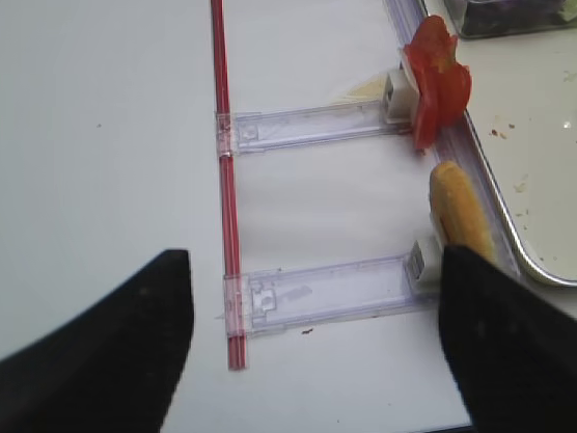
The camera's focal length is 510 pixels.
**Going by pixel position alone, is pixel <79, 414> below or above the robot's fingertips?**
below

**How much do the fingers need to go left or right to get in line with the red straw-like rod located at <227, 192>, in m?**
left 0.061

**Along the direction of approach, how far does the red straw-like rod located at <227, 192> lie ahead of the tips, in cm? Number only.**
23.9

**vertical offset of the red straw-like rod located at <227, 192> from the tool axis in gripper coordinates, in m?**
down 0.084

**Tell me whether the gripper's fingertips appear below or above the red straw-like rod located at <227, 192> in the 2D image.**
below

